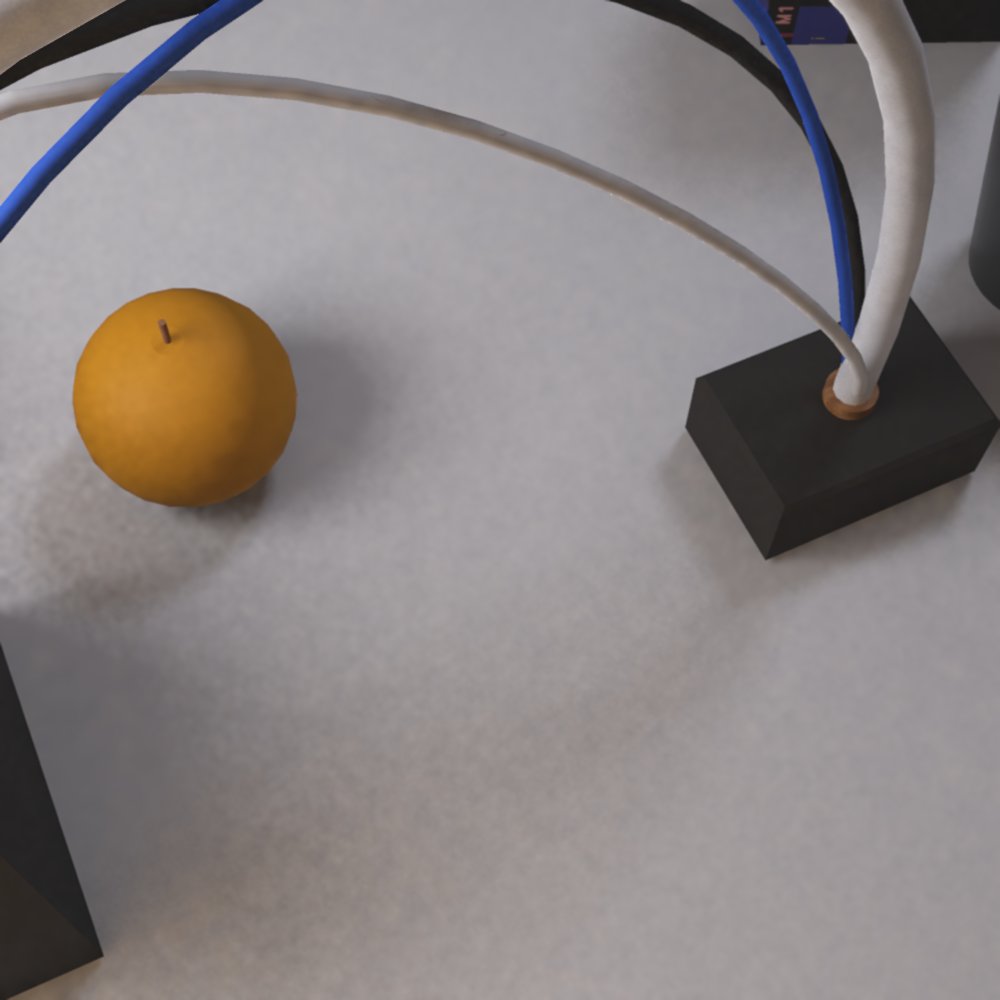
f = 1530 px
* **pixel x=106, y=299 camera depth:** 57.2 cm
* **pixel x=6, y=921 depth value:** 39.6 cm
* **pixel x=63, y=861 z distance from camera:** 45.1 cm
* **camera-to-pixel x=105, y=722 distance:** 49.3 cm
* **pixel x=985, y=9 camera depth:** 62.1 cm
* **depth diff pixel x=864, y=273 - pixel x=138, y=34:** -15.2 cm
